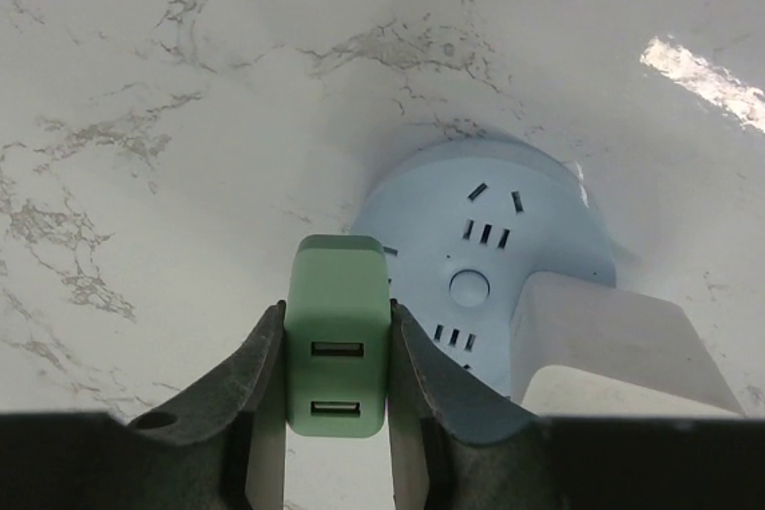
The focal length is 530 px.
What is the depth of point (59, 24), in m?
0.239
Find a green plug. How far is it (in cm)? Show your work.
Position in the image: (340, 271)
Edge pixels: (337, 236), (337, 437)
Span in pixels = 437 - 236 = 201 px
Physical span: about 5.6 cm
Depth = focal length * physical span / span in pixels = 530 * 5.6 / 201 = 14.8 cm
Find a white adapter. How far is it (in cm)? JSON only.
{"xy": [618, 342], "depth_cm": 14.8}
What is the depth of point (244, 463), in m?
0.068
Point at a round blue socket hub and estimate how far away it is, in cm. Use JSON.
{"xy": [484, 241], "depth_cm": 18.5}
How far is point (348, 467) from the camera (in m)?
0.300
